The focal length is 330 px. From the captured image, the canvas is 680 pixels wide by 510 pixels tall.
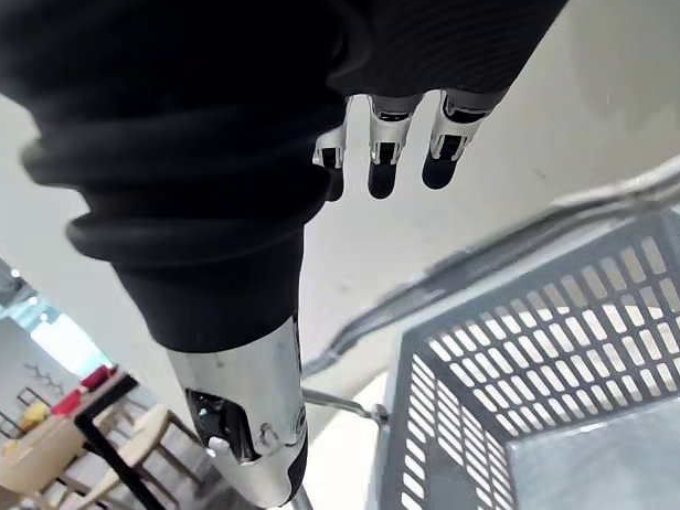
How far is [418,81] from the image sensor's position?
7.2 centimetres

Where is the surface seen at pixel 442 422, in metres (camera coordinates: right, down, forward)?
(0.099, 0.163, 0.321)

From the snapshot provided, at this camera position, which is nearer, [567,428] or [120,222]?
[120,222]

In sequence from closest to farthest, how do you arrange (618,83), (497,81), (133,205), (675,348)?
(133,205) < (497,81) < (675,348) < (618,83)

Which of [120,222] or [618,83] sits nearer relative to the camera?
[120,222]

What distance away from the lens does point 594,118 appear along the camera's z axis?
51.6 centimetres

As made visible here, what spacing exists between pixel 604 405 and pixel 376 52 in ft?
1.401

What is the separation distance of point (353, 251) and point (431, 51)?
58.9 centimetres

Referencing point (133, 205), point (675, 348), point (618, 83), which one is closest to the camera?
point (133, 205)

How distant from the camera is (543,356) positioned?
324 millimetres

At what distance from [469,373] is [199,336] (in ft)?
1.149

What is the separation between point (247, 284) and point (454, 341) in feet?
1.061

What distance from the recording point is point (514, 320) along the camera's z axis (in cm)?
31.2

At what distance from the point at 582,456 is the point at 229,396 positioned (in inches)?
15.92

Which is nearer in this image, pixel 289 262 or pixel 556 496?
pixel 289 262

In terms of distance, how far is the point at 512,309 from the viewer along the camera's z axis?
30.6 centimetres

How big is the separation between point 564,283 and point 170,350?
313mm

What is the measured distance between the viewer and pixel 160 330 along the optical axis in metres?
0.066

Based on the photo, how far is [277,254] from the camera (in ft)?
0.208

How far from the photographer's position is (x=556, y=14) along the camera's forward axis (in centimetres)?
6.2

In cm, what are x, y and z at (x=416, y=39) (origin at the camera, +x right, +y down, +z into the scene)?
(1.4, -3.8, 6.1)

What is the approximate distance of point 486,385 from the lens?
0.352 m

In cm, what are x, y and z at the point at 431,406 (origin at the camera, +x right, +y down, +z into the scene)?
(8.9, 14.9, 32.5)
